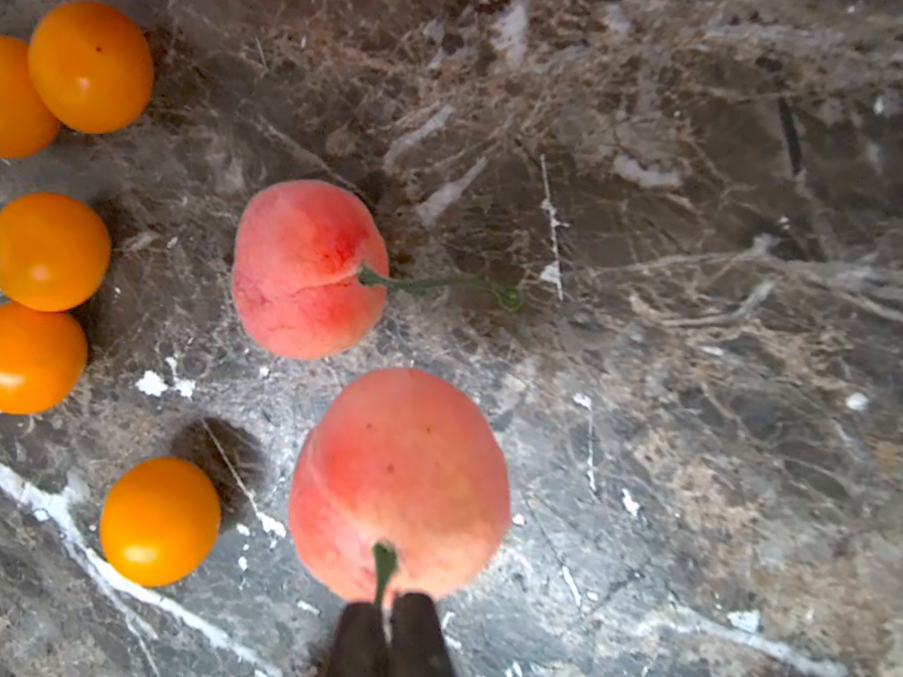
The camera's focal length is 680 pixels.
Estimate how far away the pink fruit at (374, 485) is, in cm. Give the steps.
Physical size ≈ 3.9 cm
Edges: (292, 490), (507, 478)
Apparent size = √((507 − 292)² + (490 − 478)²) = 215 px
Distance from the camera = focal length × physical size / apparent size = 680 × 3.9 / 215 = 12.3 cm
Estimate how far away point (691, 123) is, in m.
0.16
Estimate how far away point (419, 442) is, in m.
0.12
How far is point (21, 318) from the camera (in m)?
0.20
